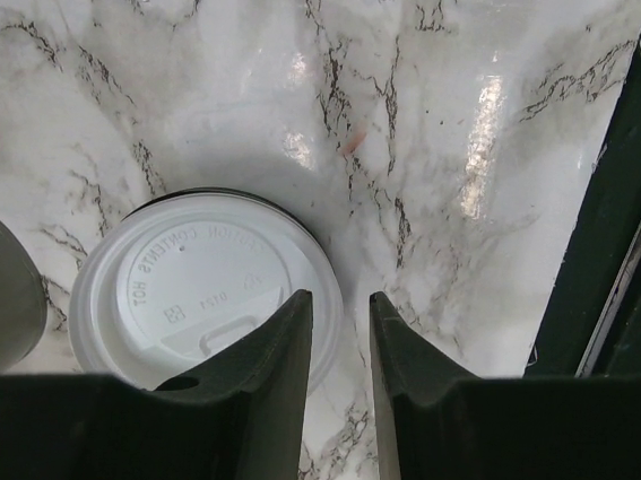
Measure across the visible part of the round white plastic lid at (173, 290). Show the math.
True size ≈ 9.3 cm
Edges: (74, 289), (340, 293)
Apparent size = √((340 - 74)² + (293 - 289)²) = 266 px
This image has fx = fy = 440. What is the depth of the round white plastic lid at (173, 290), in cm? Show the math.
Depth = focal length · true size / apparent size = 440 · 9.3 / 266 = 15.4 cm
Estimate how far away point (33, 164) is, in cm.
17.3
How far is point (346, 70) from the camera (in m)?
0.154
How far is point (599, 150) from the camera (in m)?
0.164
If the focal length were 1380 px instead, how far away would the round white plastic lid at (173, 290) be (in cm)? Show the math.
Depth = focal length · true size / apparent size = 1380 · 9.3 / 266 = 48.2 cm
